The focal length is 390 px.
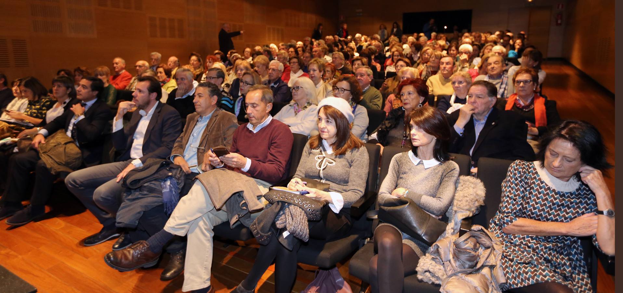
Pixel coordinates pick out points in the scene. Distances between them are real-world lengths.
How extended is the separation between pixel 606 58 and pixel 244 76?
29.7 ft

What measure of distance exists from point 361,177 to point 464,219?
65 cm

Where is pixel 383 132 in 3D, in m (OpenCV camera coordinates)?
(0.64, -0.12, 3.41)

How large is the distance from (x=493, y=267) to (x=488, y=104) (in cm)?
135

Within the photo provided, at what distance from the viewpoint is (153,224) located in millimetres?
2838

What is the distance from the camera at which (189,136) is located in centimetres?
321

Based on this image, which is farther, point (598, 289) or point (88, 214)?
point (88, 214)

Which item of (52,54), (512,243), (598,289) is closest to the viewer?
(512,243)

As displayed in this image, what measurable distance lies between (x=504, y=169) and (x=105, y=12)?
899cm

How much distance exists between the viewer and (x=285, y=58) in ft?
25.6

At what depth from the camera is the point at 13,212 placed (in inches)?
149

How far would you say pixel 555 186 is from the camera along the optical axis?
1.91 meters

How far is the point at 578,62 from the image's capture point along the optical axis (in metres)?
13.6

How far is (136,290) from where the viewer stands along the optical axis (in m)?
2.59

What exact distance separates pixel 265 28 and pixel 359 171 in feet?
41.3

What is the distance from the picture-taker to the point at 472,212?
2.05 meters

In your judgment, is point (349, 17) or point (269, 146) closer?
point (269, 146)

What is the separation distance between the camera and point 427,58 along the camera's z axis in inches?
263

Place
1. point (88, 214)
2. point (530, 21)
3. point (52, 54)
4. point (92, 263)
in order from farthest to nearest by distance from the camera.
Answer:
1. point (530, 21)
2. point (52, 54)
3. point (88, 214)
4. point (92, 263)

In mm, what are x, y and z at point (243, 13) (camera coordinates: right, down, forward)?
(-2255, -4397, 12805)

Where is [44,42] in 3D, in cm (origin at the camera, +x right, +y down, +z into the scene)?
(-512, -199, 744)

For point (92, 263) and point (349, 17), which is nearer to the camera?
point (92, 263)

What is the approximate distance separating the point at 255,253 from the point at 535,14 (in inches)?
747
